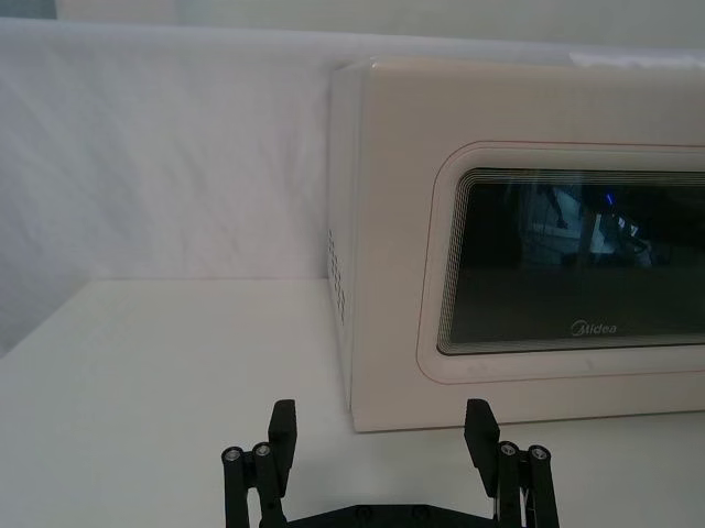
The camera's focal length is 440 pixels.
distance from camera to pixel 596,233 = 27.1 cm
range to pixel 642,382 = 31.8 cm
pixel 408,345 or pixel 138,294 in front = Pixel 408,345
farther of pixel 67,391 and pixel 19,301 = Pixel 19,301
